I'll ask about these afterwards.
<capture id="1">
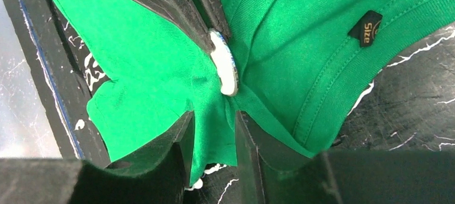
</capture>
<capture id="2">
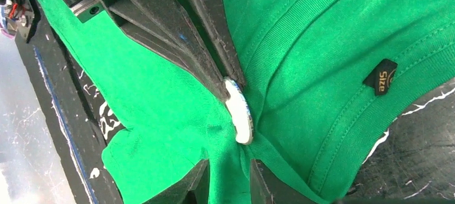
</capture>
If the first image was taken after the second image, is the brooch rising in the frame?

yes

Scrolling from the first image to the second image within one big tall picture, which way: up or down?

up

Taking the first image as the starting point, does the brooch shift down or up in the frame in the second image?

down

